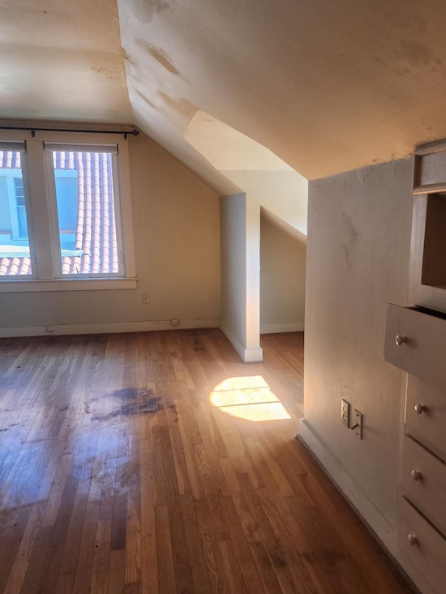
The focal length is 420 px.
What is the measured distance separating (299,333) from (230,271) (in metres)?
1.04

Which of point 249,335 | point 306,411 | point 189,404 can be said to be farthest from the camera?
point 249,335

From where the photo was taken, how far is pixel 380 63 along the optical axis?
1.00 m

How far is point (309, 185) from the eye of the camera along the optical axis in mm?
2185

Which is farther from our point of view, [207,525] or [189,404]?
[189,404]

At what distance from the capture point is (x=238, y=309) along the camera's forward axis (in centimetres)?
395

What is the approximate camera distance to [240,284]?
3.78 m

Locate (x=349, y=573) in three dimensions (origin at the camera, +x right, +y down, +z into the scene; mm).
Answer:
(445, 970, 1429)

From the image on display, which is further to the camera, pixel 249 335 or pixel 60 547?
pixel 249 335

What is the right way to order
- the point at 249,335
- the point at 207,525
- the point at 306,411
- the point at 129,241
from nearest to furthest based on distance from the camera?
the point at 207,525 → the point at 306,411 → the point at 249,335 → the point at 129,241

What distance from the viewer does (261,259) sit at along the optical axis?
4.35 metres

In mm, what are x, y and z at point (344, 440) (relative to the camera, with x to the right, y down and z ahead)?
(547, 649, 1862)

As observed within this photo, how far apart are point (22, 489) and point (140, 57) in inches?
86.6

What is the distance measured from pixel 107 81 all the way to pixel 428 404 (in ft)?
9.21

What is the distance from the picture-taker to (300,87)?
4.38 ft

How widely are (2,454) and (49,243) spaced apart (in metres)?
2.62

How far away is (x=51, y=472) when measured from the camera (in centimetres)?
209

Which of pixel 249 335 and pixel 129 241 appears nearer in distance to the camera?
pixel 249 335

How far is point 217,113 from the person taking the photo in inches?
84.5

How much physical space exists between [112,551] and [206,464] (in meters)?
0.65

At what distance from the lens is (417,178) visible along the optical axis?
127cm

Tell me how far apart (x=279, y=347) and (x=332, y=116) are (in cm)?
291

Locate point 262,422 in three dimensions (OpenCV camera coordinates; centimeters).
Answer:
(24, 77, 255)
